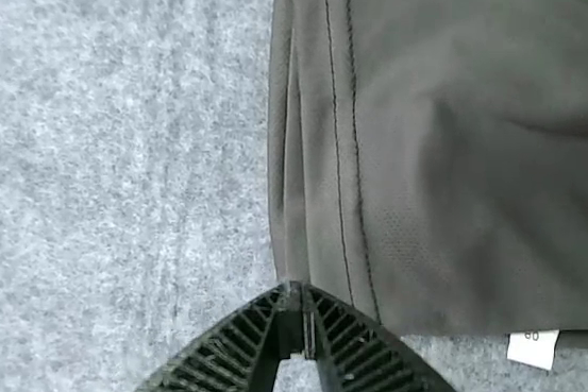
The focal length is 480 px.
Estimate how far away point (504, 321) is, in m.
0.160
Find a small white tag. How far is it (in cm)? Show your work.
Pixel: (532, 347)
Edges: (509, 341), (554, 350)
Span in the image = √((554 - 509)² + (350 - 341)²) = 46 px
Real span ≈ 1.5 cm
Distance = focal length · real span / span in the image = 480 · 1.5 / 46 = 15.7 cm
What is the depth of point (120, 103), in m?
0.166
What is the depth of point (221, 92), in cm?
16.2
